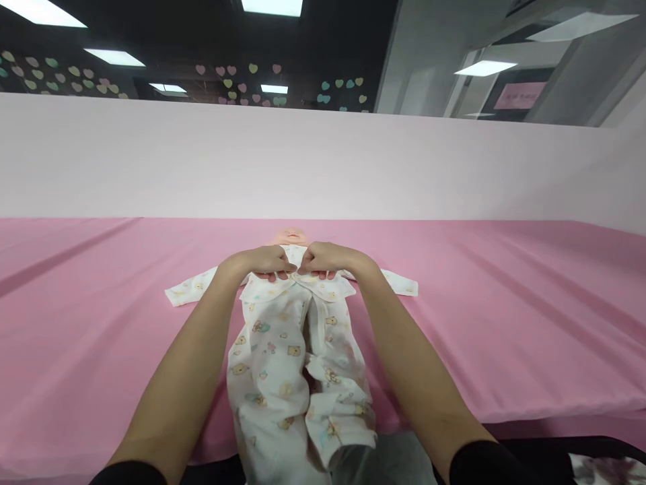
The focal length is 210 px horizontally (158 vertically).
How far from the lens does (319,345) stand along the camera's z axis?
0.897 feet

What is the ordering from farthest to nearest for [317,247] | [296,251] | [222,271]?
[296,251]
[317,247]
[222,271]

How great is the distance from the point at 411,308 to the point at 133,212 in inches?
38.72

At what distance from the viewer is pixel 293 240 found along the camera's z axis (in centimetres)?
48.8

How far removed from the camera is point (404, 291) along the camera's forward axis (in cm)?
46.5

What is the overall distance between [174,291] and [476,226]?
117.0cm

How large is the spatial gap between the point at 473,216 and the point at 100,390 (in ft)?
3.82

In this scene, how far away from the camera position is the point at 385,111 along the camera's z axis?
1.87 meters

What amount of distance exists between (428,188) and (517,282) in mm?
462

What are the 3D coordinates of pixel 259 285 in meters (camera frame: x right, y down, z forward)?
(-0.110, 0.096, 0.348)

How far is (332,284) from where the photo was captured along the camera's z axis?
0.38 m

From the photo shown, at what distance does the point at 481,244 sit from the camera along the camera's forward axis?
83.8 cm

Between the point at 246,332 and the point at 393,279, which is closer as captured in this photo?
the point at 246,332

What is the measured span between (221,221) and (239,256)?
58.9 cm

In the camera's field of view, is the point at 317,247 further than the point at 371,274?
Yes

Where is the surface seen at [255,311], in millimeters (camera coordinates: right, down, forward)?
(-104, 139, 309)

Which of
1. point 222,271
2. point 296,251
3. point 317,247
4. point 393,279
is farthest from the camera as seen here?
point 393,279

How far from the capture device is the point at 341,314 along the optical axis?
33.3 cm

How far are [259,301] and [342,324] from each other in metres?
0.14

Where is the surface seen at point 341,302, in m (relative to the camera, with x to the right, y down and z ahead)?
(0.029, 0.133, 0.360)

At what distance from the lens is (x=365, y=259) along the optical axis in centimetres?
27.0

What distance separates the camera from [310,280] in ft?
1.19
